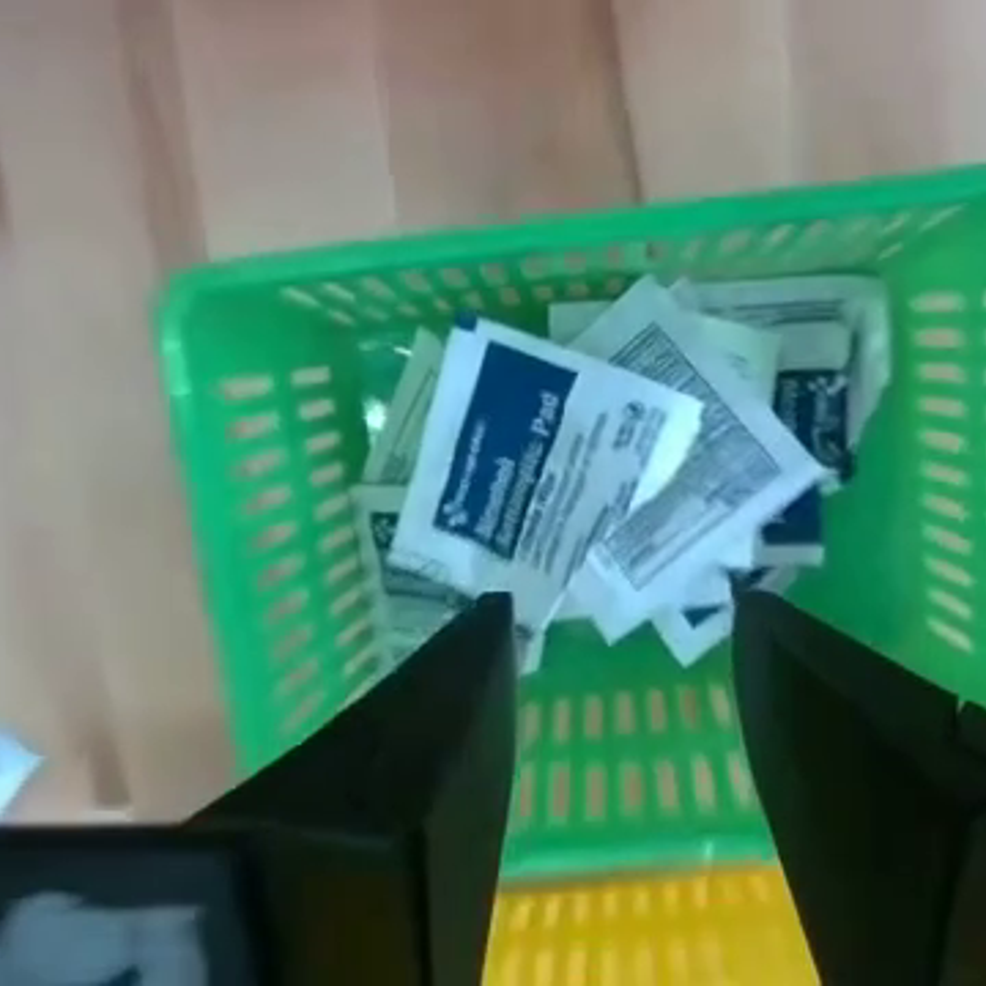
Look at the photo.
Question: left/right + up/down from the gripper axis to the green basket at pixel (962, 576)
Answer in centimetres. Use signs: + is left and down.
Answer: [-7.4, +2.6]

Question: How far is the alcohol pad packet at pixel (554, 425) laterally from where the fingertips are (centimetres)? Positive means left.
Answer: +1.1

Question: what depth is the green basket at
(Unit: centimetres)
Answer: 18.6

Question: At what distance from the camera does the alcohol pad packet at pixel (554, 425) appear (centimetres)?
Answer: 16.2

